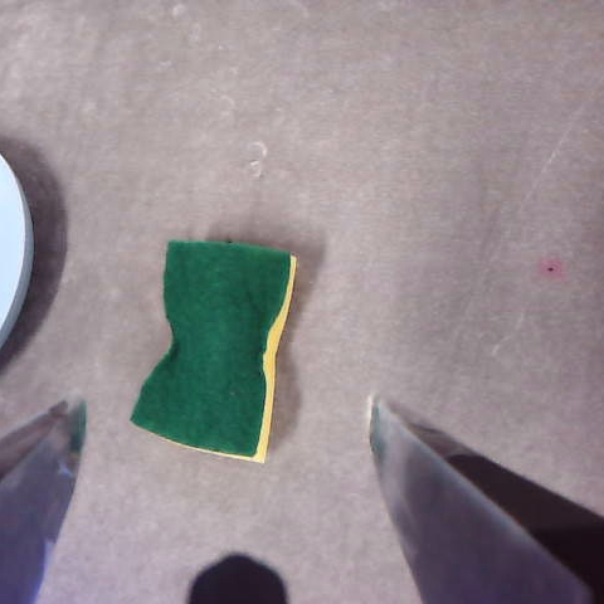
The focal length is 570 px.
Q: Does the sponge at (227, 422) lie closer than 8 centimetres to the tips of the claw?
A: No
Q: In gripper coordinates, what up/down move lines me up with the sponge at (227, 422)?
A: Down: 7.4 centimetres
